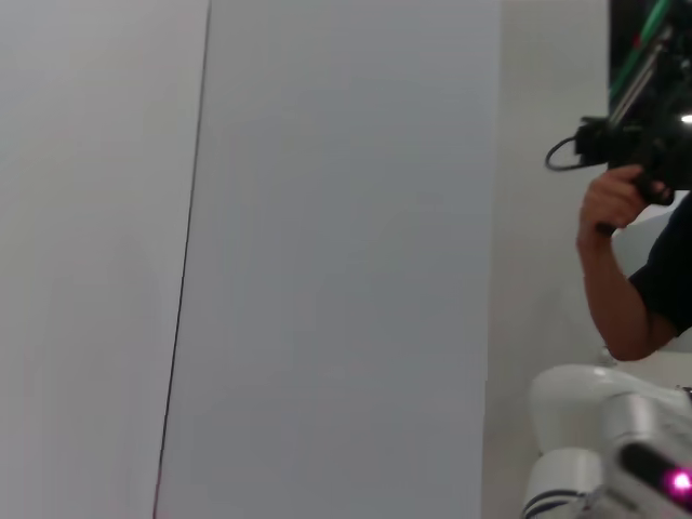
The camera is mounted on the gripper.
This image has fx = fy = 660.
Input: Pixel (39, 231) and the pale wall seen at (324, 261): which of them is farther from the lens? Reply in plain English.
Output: Of pixel (39, 231) and the pale wall seen at (324, 261), the one farther from the camera is the pale wall seen at (324, 261).
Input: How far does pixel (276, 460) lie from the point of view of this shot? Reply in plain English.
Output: Relative to the camera, pixel (276, 460) sits at a depth of 78.8cm.
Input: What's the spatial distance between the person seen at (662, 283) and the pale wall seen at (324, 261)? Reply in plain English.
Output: A straight line from the person seen at (662, 283) to the pale wall seen at (324, 261) would be 51.1cm long.
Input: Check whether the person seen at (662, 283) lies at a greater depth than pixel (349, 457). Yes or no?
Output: Yes.
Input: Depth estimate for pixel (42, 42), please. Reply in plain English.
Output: The range from the camera to pixel (42, 42) is 52.8cm.
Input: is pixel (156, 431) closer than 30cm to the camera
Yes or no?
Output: No.
